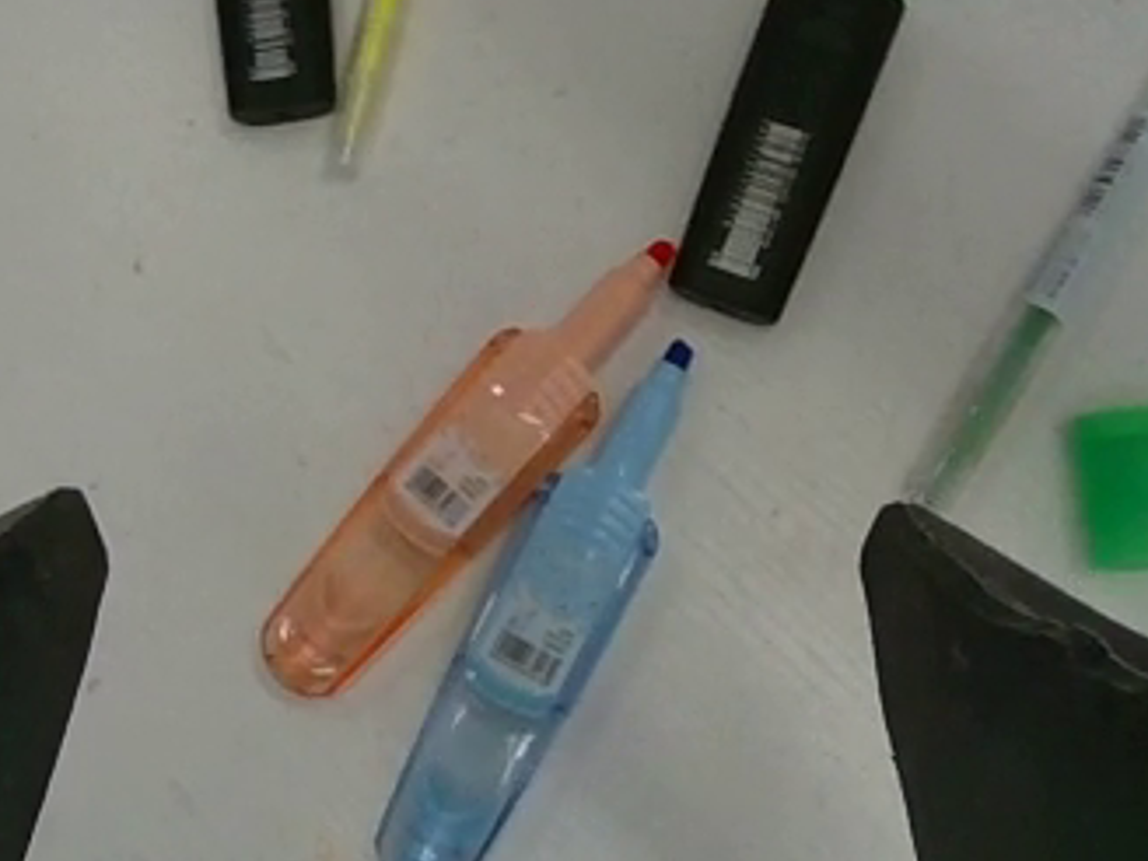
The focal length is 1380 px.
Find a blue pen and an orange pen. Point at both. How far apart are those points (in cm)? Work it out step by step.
Blue pen: at (586, 540), depth ≈ 26.4 cm
Orange pen: at (516, 407), depth ≈ 27.2 cm
Gap across the image ≈ 2.9 cm
Depth gap = 27.2 - 26.4 = 0.8 cm
Distance = √(gap across the image² + depth gap²) = √(2.9² + 0.8²) = 3.0 cm
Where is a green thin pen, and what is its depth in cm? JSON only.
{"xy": [1069, 274], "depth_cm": 27.4}
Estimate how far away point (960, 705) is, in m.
0.122
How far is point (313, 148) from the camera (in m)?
0.301
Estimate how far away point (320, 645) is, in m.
0.268
